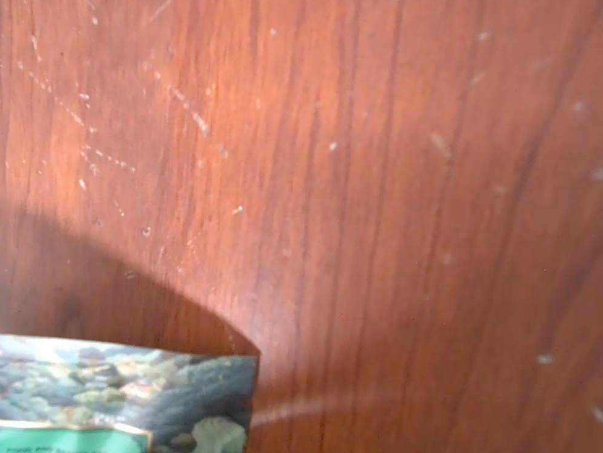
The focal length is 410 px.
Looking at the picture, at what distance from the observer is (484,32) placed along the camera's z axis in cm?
7.5

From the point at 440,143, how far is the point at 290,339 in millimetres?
43

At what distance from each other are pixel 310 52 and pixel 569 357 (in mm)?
63

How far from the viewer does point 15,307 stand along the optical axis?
0.106 metres

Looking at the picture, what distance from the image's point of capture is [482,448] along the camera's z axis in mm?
79

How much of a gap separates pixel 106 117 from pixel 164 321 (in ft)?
0.159

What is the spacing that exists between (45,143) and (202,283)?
5.7cm

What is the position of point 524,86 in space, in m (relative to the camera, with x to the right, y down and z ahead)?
(0.031, -0.019, 0.074)

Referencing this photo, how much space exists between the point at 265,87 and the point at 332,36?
14 millimetres

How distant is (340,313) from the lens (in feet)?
0.272

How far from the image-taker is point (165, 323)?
0.093 m

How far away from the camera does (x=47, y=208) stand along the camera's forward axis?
0.100 meters

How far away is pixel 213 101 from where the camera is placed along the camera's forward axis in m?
0.086

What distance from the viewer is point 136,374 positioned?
8.3 cm

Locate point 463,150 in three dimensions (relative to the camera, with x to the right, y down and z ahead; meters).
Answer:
(0.024, -0.011, 0.077)

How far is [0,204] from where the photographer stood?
104mm

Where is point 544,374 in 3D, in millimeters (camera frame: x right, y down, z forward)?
(36, 22, 76)
